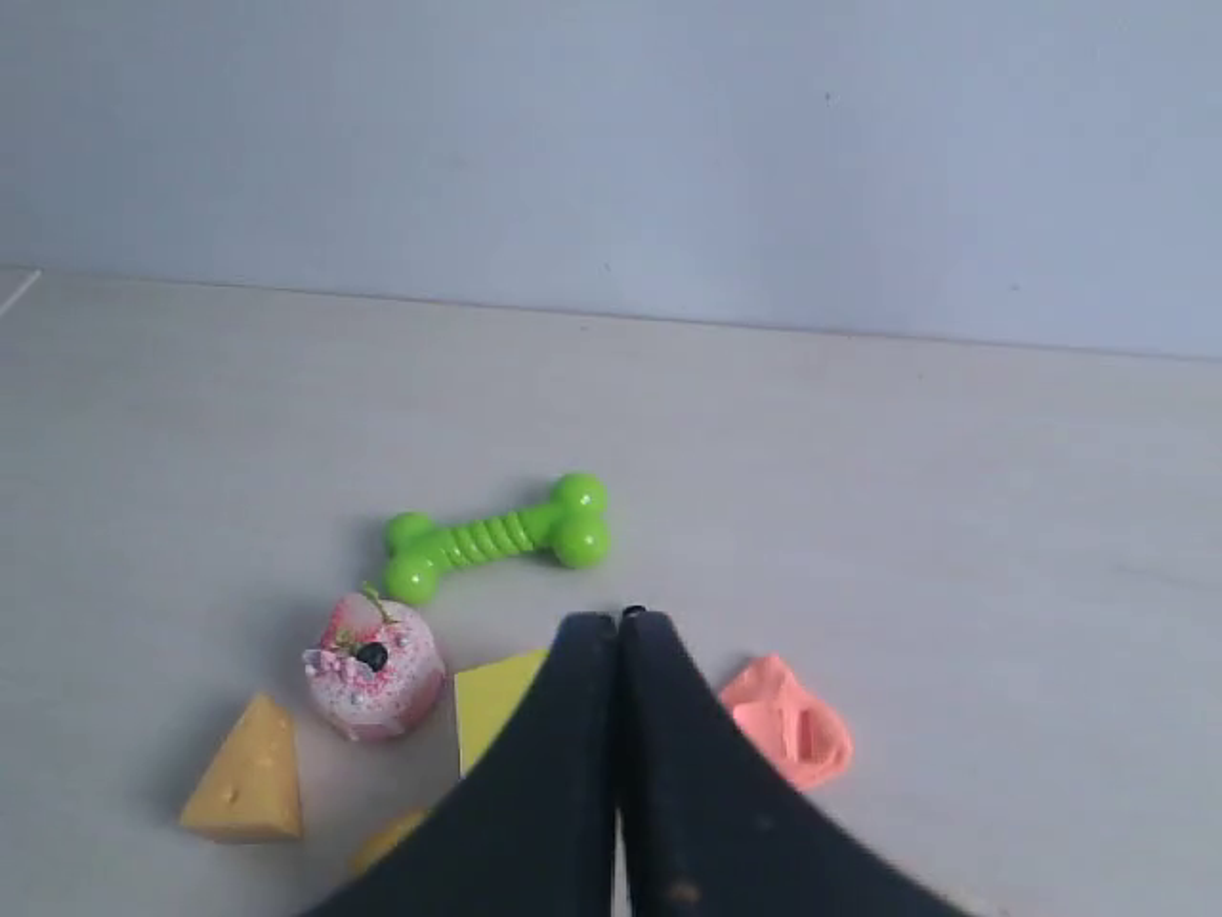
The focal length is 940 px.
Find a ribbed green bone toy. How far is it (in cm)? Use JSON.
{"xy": [566, 524], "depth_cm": 53.4}
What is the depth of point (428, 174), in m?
0.632
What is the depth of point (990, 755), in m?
0.425
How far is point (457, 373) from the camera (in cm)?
67.6
